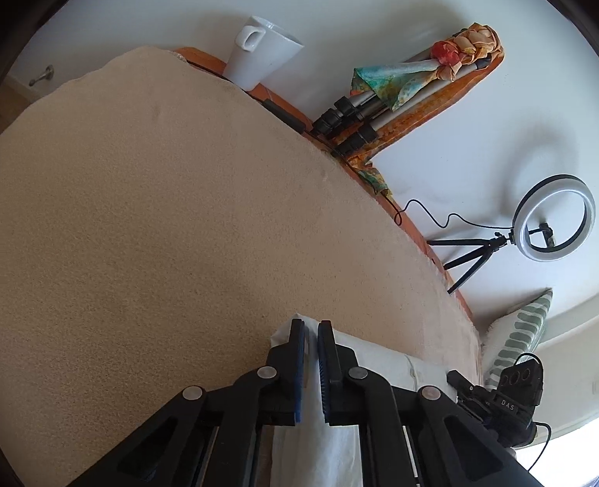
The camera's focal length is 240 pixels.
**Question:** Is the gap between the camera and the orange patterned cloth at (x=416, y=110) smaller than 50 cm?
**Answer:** Yes

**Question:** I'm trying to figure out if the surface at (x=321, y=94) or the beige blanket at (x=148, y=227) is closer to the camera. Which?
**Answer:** beige blanket at (x=148, y=227)

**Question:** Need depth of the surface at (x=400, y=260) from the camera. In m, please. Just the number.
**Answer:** 0.327

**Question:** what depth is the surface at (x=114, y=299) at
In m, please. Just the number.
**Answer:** 0.092

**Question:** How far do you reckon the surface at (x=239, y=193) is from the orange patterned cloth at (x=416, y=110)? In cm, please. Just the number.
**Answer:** 29.0

